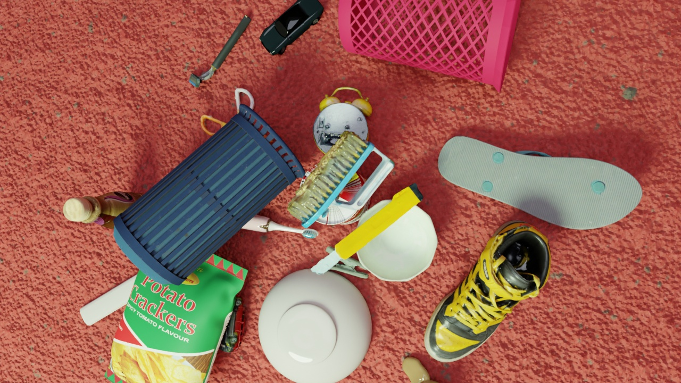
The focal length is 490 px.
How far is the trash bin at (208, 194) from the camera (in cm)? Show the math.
Edges: (134, 264), (278, 134)
Physical size across the view ≈ 27.6 cm
Size in pixels = √((278 − 134)² + (264 − 134)²) = 194 px
Distance from the camera = focal length × physical size / size in pixels = 490 × 27.6 / 194 = 69.7 cm
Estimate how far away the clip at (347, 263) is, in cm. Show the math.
Edges: (327, 252), (367, 274)
Physical size across the view ≈ 6.9 cm
Size in pixels = √((367 − 327)² + (274 − 252)²) = 46 px
Distance from the camera = focal length × physical size / size in pixels = 490 × 6.9 / 46 = 73.5 cm
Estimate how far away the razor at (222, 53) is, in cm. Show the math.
Edges: (250, 20), (192, 85)
Physical size across the view ≈ 14.2 cm
Size in pixels = √((250 − 192)² + (85 − 20)²) = 87 px
Distance from the camera = focal length × physical size / size in pixels = 490 × 14.2 / 87 = 80.0 cm
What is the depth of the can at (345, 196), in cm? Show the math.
Edges: (300, 183), (364, 183)
Physical size across the view ≈ 9.2 cm
Size in pixels = 364 − 300 = 64 px
Distance from the camera = focal length × physical size / size in pixels = 490 × 9.2 / 64 = 70.4 cm
